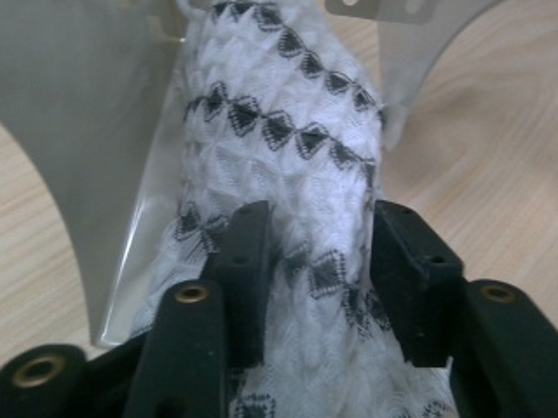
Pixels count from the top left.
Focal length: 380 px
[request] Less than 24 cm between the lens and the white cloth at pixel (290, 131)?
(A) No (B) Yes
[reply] (B) Yes
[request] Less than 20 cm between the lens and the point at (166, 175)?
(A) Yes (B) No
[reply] (A) Yes
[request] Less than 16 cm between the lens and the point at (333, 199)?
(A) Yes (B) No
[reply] (A) Yes
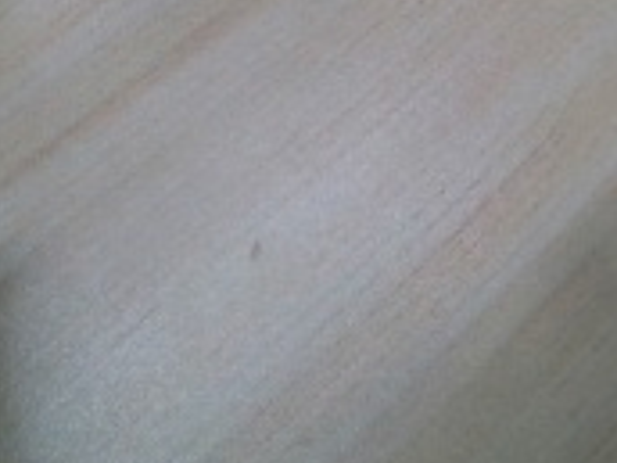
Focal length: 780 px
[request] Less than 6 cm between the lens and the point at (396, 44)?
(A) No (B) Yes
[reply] (A) No
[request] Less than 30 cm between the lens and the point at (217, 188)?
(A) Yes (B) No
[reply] (A) Yes
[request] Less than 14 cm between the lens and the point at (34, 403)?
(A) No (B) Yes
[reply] (B) Yes
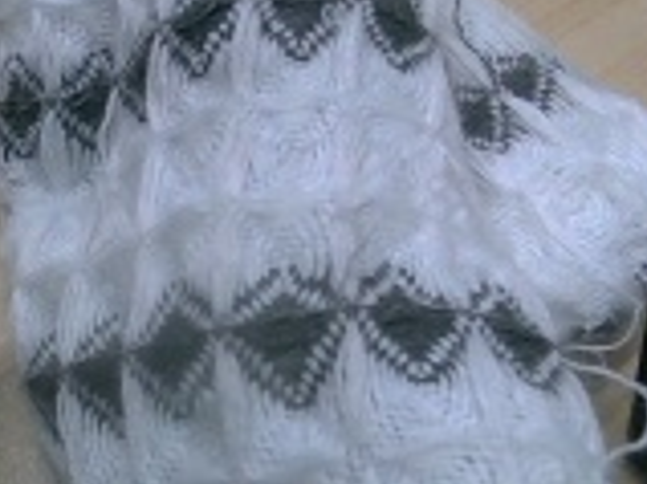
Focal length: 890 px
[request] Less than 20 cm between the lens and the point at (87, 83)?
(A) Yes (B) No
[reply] (A) Yes
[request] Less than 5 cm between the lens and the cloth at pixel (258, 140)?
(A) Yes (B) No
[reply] (B) No
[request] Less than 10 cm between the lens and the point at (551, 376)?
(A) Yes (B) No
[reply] (A) Yes
